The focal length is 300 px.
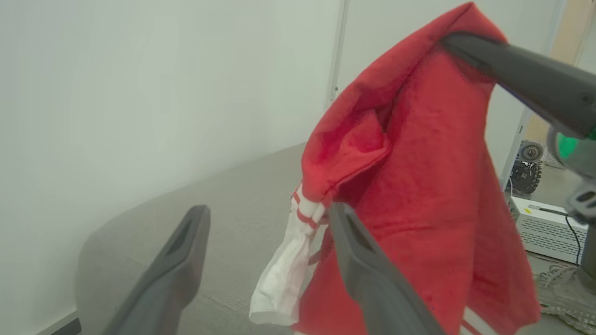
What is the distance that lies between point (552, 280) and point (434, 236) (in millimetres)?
1088

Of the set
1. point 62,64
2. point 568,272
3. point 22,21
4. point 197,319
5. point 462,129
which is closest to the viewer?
point 462,129

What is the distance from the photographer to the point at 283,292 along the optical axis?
177mm

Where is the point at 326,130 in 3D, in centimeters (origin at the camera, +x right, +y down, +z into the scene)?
(1.7, -2.2, 18.1)

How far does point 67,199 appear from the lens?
577 millimetres

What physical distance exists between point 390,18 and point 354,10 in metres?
0.166

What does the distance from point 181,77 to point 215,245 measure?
51.5cm

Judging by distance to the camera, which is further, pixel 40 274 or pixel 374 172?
pixel 40 274

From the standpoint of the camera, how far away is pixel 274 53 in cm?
114.1

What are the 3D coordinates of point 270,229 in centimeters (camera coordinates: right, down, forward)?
(-4.5, 10.4, 49.5)

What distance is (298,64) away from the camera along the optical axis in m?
1.347

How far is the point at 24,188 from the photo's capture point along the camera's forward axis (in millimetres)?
499

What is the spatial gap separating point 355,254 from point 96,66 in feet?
2.234

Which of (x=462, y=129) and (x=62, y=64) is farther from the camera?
(x=62, y=64)

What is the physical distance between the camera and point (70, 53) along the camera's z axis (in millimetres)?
522

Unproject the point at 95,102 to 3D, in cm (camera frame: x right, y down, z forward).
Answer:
(-41.4, -13.5, 58.8)

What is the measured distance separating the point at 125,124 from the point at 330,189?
65.1 centimetres

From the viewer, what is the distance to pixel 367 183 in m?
0.180

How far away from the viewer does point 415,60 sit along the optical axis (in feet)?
0.562

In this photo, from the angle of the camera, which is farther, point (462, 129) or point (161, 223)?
point (161, 223)

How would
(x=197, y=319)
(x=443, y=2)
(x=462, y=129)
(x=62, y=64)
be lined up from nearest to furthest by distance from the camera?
(x=462, y=129) → (x=197, y=319) → (x=62, y=64) → (x=443, y=2)

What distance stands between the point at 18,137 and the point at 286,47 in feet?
3.146

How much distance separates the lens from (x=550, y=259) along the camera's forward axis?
119.7 centimetres
